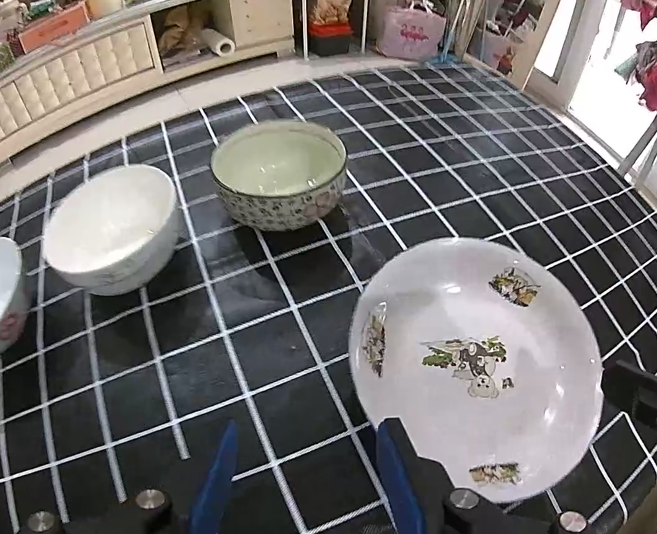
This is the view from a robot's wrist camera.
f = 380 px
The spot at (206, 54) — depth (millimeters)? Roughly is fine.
1408 millimetres.

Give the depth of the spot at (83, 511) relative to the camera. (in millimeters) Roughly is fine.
169 millimetres.

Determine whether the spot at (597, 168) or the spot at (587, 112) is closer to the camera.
The spot at (597, 168).

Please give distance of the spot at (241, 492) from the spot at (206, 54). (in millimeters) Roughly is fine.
1685 millimetres.

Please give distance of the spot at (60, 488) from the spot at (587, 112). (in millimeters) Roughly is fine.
2122 millimetres.

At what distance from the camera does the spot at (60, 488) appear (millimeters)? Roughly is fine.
176 millimetres.

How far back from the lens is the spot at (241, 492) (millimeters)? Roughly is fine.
190 millimetres.

